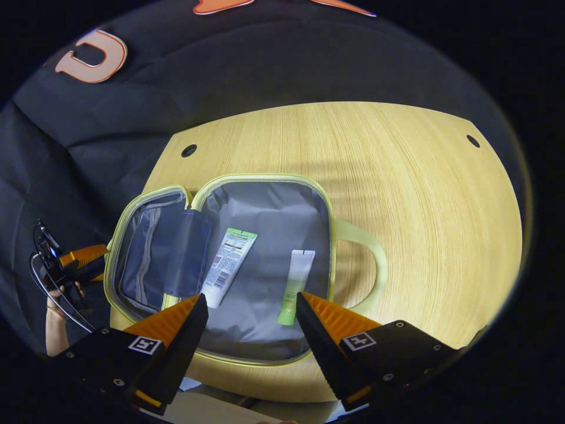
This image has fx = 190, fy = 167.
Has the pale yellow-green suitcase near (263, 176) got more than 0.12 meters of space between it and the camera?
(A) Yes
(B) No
(A) Yes
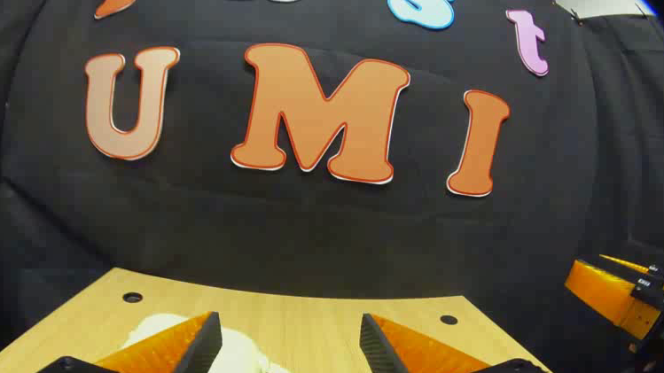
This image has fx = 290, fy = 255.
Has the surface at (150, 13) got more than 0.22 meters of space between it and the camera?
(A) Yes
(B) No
(A) Yes
